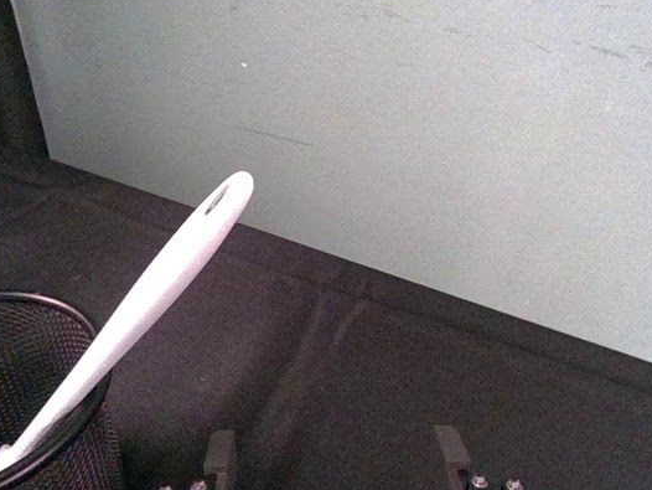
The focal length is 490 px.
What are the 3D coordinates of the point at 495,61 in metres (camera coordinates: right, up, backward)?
(0.190, 0.206, -0.565)

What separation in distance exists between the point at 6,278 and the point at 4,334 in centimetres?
18.2

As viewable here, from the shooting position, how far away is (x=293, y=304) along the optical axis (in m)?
0.34

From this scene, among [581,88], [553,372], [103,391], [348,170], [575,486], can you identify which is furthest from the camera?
[348,170]

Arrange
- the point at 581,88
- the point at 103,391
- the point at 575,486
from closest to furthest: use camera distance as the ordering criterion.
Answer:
the point at 103,391 < the point at 575,486 < the point at 581,88

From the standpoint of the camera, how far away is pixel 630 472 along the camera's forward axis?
267 millimetres

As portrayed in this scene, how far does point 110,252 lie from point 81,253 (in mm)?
22

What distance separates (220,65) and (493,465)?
616mm

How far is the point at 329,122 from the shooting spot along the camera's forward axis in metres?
0.67

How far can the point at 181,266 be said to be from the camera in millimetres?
138

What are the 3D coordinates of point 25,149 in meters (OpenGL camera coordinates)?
(-0.539, 0.171, -0.849)

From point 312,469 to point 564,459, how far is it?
13.9 cm

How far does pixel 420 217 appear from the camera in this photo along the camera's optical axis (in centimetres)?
69.7

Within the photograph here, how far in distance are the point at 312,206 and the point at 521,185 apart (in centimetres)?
29.3

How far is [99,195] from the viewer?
42.3 centimetres

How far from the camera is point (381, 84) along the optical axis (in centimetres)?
62.3

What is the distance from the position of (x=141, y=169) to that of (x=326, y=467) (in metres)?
0.72

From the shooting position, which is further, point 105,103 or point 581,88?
point 105,103

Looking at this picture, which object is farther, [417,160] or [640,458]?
[417,160]

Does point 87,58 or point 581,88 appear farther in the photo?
point 87,58

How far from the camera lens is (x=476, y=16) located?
0.55 m

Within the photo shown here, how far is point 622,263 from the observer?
629mm

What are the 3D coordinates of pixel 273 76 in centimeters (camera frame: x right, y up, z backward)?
(-7.2, 22.9, -66.9)
